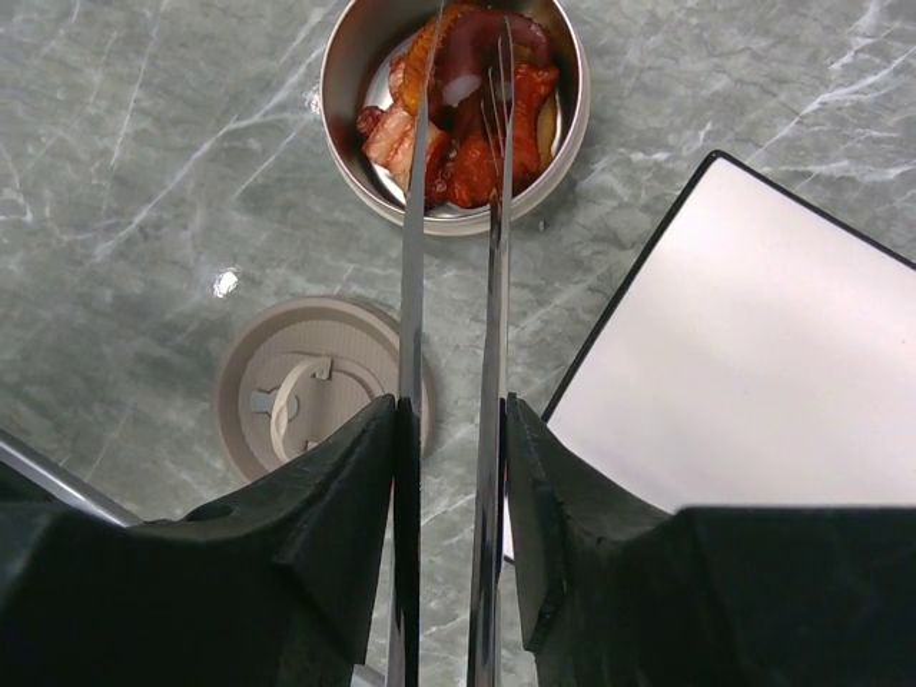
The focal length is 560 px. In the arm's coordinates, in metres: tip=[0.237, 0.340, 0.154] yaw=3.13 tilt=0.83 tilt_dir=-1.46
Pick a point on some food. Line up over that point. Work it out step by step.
Food: pixel (465, 166)
Where the gripper would land: (497, 361)
Offset right in the image ≈ -0.008 m
Offset up in the image ≈ 0.085 m
Image right, in the arm's axes = (cos(yaw), sin(yaw)) = (cos(3.13), sin(3.13)) = (-1.000, 0.012)
Image up, in the arm's axes = (-sin(yaw), cos(yaw)) = (-0.012, -1.000)
Move = offset right * image right + offset up * image up = -0.008 * (-1.000, 0.012) + 0.085 * (-0.012, -1.000) = (0.007, -0.085) m
New position = tip + move = (0.237, 0.340) + (0.007, -0.085) = (0.244, 0.255) m
Length of the move = sqrt(0.007^2 + (-0.085)^2) = 0.085 m
Lined up to begin with (within 0.02 m)? 0.085 >= 0.02, so no
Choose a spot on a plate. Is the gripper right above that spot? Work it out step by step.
Plate: pixel (743, 359)
Where the gripper would land: (497, 361)
Offset right in the image ≈ 0.117 m
Offset up in the image ≈ 0.003 m
Image right, in the arm's axes = (cos(yaw), sin(yaw)) = (cos(3.13), sin(3.13)) = (-1.000, 0.012)
Image up, in the arm's axes = (-sin(yaw), cos(yaw)) = (-0.012, -1.000)
Move = offset right * image right + offset up * image up = 0.117 * (-1.000, 0.012) + 0.003 * (-0.012, -1.000) = (-0.117, -0.002) m
New position = tip + move = (0.237, 0.340) + (-0.117, -0.002) = (0.120, 0.338) m
Length of the move = sqrt((-0.117)^2 + (-0.002)^2) = 0.117 m
Lined up (within 0.02 m)? 0.117 >= 0.02, so no
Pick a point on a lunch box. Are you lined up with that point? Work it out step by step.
Lunch box: pixel (341, 100)
Where the gripper would land: (497, 361)
Offset right in the image ≈ -0.066 m
Offset up in the image ≈ 0.119 m
Image right, in the arm's axes = (cos(yaw), sin(yaw)) = (cos(3.13), sin(3.13)) = (-1.000, 0.012)
Image up, in the arm's axes = (-sin(yaw), cos(yaw)) = (-0.012, -1.000)
Move = offset right * image right + offset up * image up = -0.066 * (-1.000, 0.012) + 0.119 * (-0.012, -1.000) = (0.065, -0.120) m
New position = tip + move = (0.237, 0.340) + (0.065, -0.120) = (0.302, 0.220) m
Length of the move = sqrt(0.065^2 + (-0.120)^2) = 0.136 m
Lined up (within 0.02 m)? 0.136 >= 0.02, so no
